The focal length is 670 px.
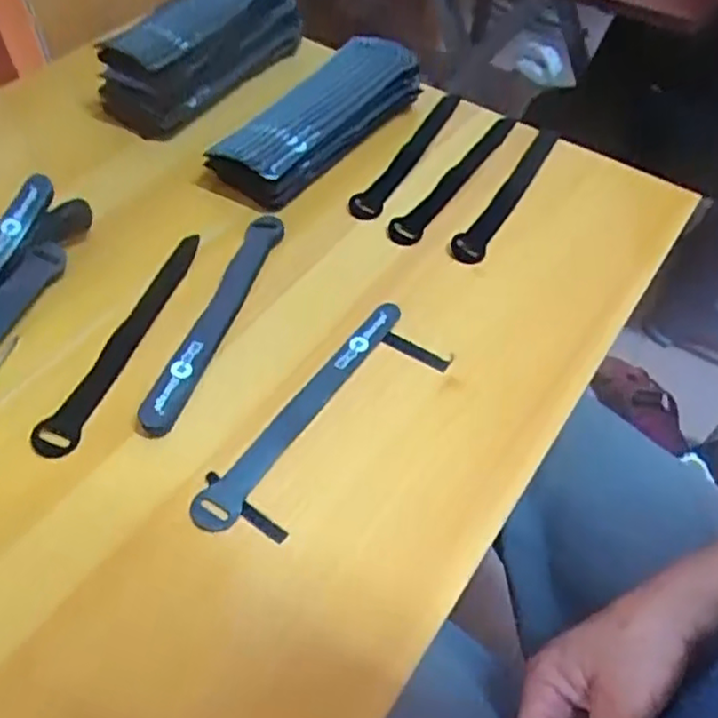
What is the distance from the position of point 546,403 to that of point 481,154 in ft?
0.83

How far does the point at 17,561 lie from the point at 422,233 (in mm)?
352

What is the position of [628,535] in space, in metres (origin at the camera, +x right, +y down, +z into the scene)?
(0.223, 0.146, 0.558)

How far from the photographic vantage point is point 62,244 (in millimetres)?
484

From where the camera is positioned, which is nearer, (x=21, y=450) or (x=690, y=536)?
(x=21, y=450)

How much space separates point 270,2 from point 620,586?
1.951ft

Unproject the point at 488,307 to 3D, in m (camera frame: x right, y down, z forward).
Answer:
(0.093, -0.037, 0.485)

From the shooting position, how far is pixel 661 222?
1.830ft

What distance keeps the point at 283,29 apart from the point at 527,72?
3.683 feet

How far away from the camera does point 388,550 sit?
37.5 centimetres

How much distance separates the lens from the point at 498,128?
0.60m

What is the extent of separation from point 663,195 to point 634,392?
0.51 meters

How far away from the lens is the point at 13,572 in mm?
366

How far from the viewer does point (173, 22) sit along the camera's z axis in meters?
0.68

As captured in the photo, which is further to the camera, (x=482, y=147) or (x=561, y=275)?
(x=482, y=147)

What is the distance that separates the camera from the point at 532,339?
0.47 meters

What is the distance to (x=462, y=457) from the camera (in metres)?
0.42

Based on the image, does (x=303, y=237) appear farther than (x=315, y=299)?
Yes

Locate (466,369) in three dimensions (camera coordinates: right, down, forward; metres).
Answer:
(0.071, 0.007, 0.449)

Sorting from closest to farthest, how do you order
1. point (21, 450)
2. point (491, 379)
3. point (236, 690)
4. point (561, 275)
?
point (236, 690) < point (21, 450) < point (491, 379) < point (561, 275)

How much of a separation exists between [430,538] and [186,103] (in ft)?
1.43

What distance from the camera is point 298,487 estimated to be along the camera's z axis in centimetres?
39.2

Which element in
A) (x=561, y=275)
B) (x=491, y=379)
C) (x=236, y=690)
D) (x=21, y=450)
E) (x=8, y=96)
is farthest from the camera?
(x=8, y=96)
